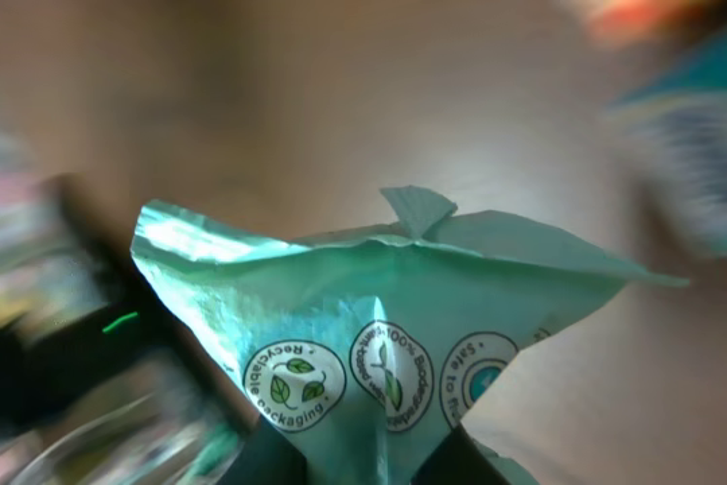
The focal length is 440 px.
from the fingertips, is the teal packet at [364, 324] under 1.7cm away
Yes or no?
No.
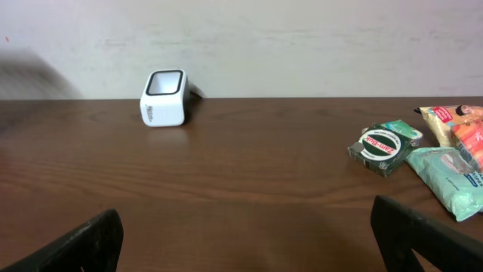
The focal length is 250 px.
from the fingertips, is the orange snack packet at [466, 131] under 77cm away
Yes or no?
Yes.
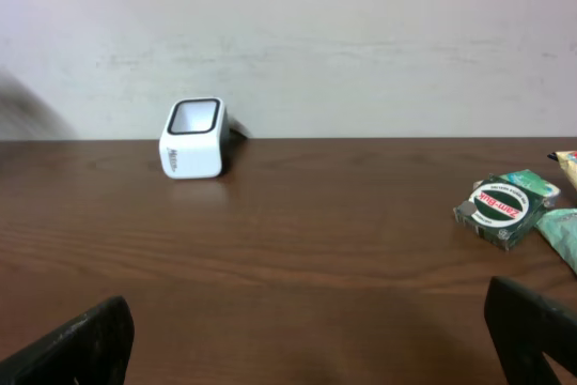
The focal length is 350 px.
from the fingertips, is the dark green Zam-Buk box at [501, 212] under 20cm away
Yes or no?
No.
